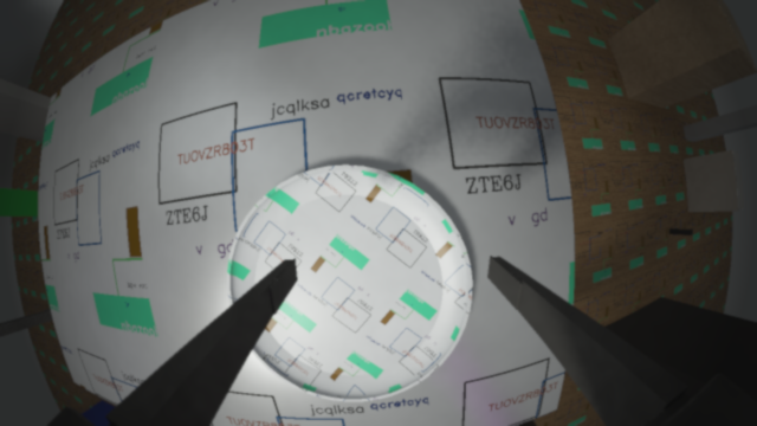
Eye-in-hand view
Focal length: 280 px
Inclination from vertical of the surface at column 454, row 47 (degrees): 90
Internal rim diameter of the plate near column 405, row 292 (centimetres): 25.0
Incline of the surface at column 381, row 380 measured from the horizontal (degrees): 26
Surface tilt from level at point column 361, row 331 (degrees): 0
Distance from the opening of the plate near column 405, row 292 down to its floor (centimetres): 1.7
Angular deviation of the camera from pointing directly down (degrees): 1
